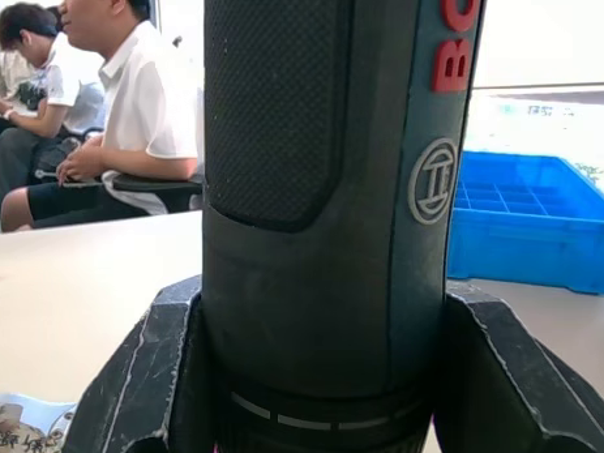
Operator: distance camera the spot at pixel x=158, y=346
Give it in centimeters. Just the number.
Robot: 6.8
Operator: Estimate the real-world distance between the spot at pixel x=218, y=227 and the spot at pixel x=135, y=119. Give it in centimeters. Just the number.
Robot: 125.6
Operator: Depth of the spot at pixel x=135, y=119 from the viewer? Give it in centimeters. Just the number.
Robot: 123.2
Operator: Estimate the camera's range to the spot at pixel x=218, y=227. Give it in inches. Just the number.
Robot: 2.7
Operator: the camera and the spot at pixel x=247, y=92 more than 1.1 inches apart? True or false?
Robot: True
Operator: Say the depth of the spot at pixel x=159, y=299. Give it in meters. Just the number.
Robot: 0.079
